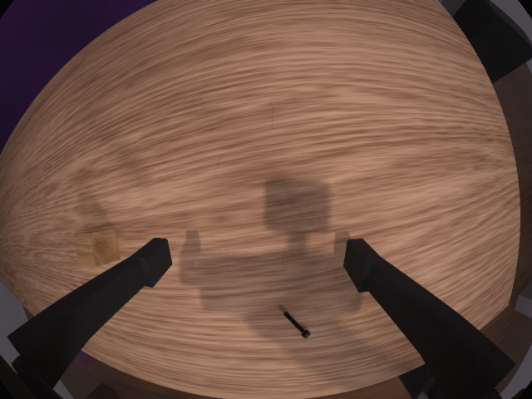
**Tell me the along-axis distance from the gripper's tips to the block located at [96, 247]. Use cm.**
The block located at [96, 247] is 1.7 centimetres ahead.

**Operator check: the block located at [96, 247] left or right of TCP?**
Easy: left.

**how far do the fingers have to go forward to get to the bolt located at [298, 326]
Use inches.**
I'd say 0.6 inches.

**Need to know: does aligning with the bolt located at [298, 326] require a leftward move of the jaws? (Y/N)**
N

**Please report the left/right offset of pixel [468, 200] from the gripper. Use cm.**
22.2 centimetres to the right, roughly.

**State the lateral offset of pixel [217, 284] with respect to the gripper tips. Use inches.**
Estimate: 1.4 inches to the left.

